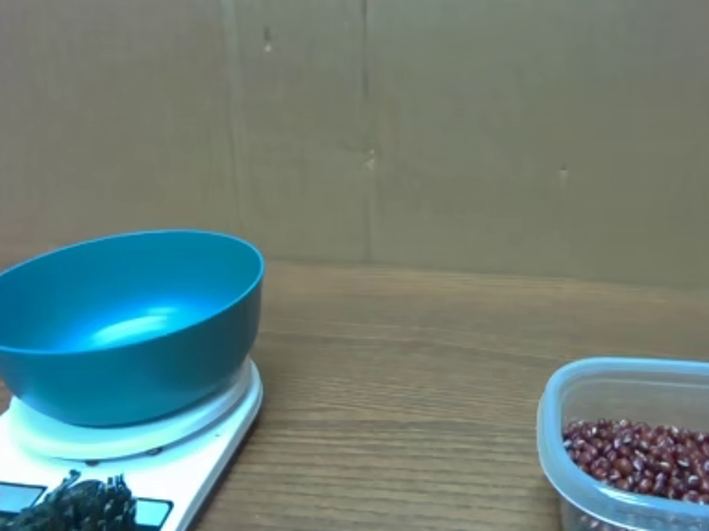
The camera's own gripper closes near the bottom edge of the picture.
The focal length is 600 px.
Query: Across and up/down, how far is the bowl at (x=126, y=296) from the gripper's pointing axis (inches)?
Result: You'd move 8.6 inches to the left and 4.3 inches down.
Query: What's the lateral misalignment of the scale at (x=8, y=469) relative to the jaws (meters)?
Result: Just about 0.234 meters to the left.
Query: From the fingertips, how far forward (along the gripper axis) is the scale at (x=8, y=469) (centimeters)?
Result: Looks like 18.6 centimeters.
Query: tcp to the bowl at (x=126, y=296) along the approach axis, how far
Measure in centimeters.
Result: About 31.8 centimeters.
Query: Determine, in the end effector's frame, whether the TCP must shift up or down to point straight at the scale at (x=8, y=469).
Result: Go down.
